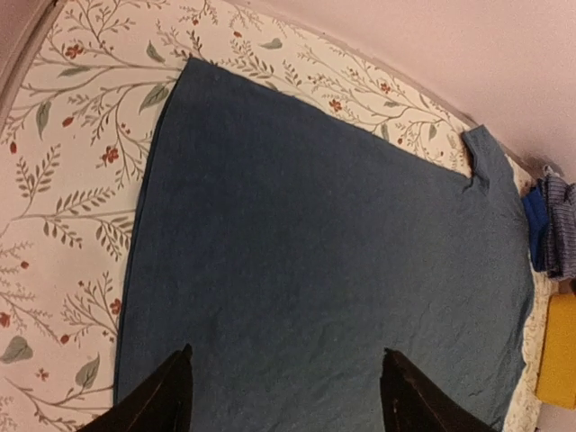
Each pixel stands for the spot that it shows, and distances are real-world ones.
### What's the spatial distance between the spot at (389, 116) and the spot at (147, 100)?
26.6 cm.

### Where along the depth axis is the spot at (389, 116), counting from the camera?
34.1 cm.

### Looking at this photo, is the spot at (499, 164) or the spot at (240, 148) farther from where the picture was taken?
The spot at (499, 164).

### Could you work out the distance between the spot at (390, 57) and the spot at (240, 148)?
25.6 cm.

### Which object has the greater depth, the spot at (390, 57) or the spot at (295, 124)?
The spot at (390, 57).

### Estimate depth: the spot at (204, 378).
21.2 cm.

